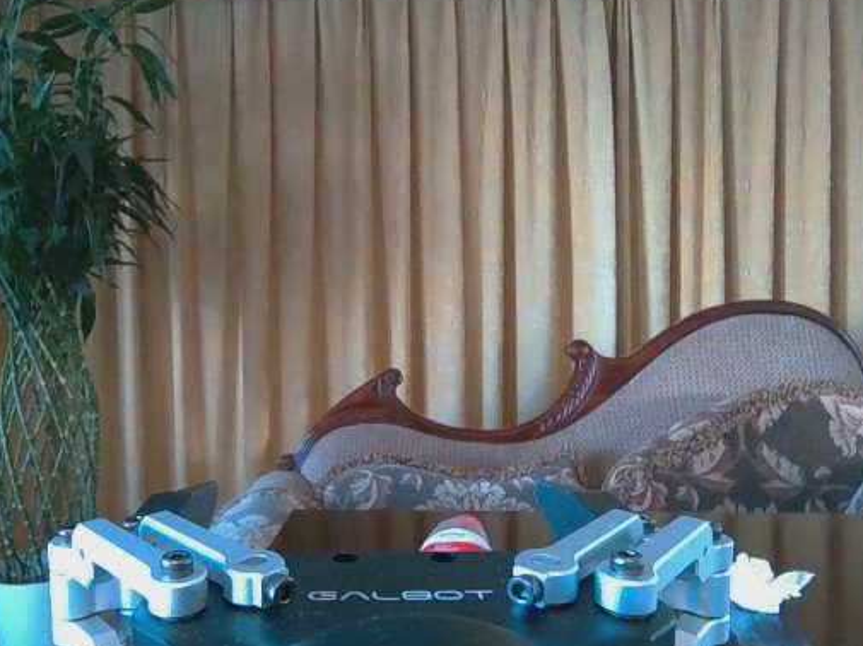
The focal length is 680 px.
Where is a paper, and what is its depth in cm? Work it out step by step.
Position in the image: (759, 588)
Endpoints: (761, 614), (773, 572)
Size in the image = √((773 - 761)² + (614 - 572)²) = 44 px
Physical size ≈ 3.8 cm
Distance from the camera = focal length × physical size / size in the image = 680 × 3.8 / 44 = 58.7 cm
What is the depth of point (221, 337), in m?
2.645
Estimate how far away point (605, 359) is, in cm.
201.7
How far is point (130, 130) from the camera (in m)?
2.637
